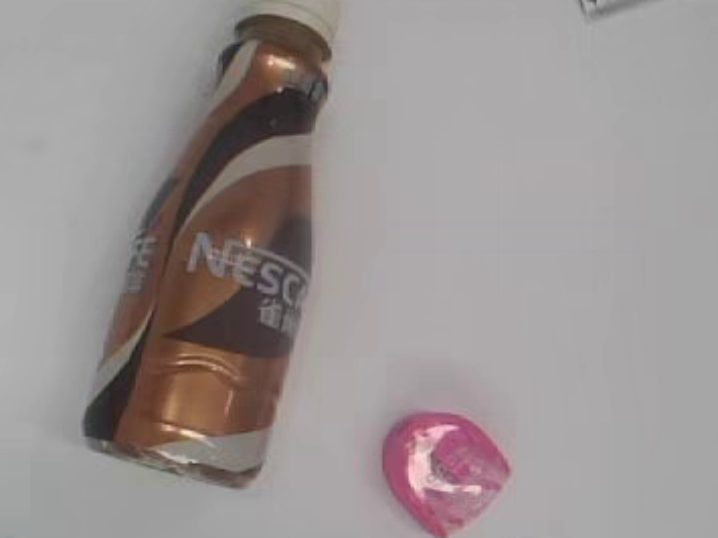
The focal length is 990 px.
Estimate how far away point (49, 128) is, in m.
0.341
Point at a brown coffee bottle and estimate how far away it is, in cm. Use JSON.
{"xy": [213, 292], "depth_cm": 28.8}
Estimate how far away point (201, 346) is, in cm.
28.6
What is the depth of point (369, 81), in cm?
36.0
